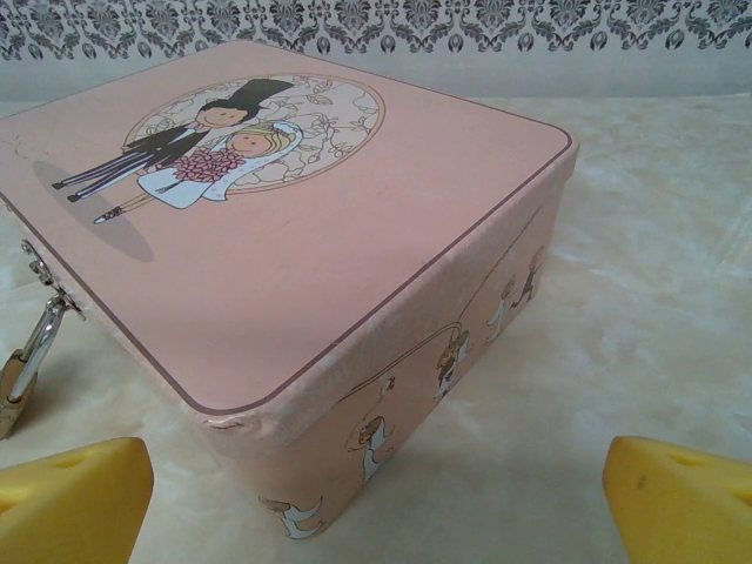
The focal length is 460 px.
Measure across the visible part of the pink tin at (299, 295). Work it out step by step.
Actual size ~ 19.7 cm
Edges: (15, 215), (487, 349)
Size in pixels = sqrt((487 - 15)**2 + (349 - 215)**2) = 491 px
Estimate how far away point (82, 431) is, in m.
0.20
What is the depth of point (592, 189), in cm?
30.7
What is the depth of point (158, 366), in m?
0.12
